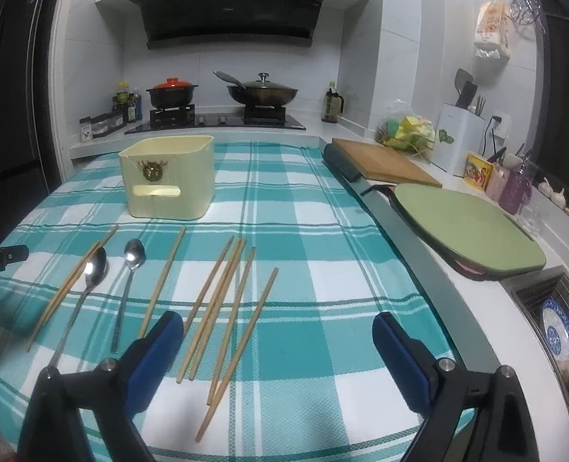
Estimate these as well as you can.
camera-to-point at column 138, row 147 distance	41 centimeters
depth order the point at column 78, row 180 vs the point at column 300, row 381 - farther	the point at column 78, row 180
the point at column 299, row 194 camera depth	53 centimeters
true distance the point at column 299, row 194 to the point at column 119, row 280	39 centimeters
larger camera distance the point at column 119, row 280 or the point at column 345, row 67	the point at column 345, row 67
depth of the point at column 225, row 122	92 centimeters
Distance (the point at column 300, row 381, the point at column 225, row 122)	96 centimeters
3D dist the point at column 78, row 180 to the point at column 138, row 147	37 centimeters
